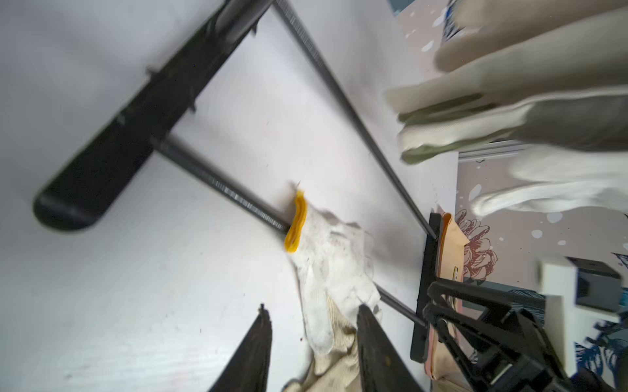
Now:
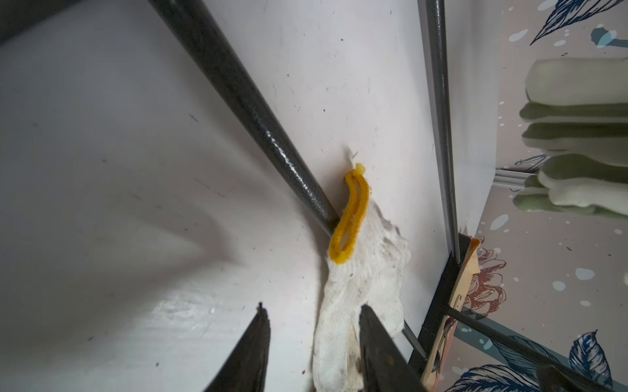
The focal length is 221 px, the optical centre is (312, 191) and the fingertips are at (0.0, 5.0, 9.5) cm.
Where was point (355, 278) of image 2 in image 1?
[314, 261]
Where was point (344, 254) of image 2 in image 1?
[293, 246]
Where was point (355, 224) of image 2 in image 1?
[298, 227]
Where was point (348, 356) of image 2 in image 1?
[333, 322]
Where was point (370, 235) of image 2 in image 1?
[316, 231]
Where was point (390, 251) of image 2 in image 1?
[337, 239]
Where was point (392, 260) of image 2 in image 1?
[341, 245]
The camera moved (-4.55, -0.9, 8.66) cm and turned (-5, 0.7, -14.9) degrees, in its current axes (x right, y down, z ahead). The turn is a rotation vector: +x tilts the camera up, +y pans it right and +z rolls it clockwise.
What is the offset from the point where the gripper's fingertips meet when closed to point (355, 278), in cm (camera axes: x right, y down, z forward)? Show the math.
Match in image 1: (314, 261)
Lens distortion: small
With the camera's turn undone = (314, 261) rotated by (5, -0.7, 14.9) degrees = (296, 238)
Disparity in x = 296 - 355 = -59 px
Pixels from centre = 296 - 312 = -16 px
Depth = (focal length * move right - pixels from centre * move ahead) / disparity = (221 * (-4.55) - (-16) * 8.66) / (-59) = (-1005.55 - (-138.56)) / (-59) = -866.99 / (-59) = 14.7 cm
Right of the camera ~ 2.9 cm
Down from the camera ~ 5.4 cm
From the fingertips = (right, down, depth) - fingertips = (2.9, 5.4, 14.7) - (0.0, 5.0, 9.5) = (2.9, 0.4, 5.2) cm
Would the fingertips close on that exact spot? no
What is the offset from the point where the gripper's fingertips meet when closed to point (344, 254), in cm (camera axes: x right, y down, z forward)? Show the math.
Match in image 1: (293, 246)
Lens distortion: small
With the camera's turn undone = (293, 246) rotated by (5, -0.7, 14.9) degrees = (280, 219)
Disparity in x = 280 - 344 = -64 px
Pixels from centre = 280 - 312 = -32 px
Depth = (focal length * move right - pixels from centre * move ahead) / disparity = (221 * (-4.55) - (-32) * 8.66) / (-64) = (-1005.55 - (-277.12)) / (-64) = -728.43 / (-64) = 11.4 cm
Right of the camera ~ 1.7 cm
Down from the camera ~ 3.1 cm
From the fingertips = (right, down, depth) - fingertips = (1.7, 3.1, 11.4) - (0.0, 5.0, 9.5) = (1.7, -1.9, 1.9) cm
Would the fingertips close on that exact spot? no
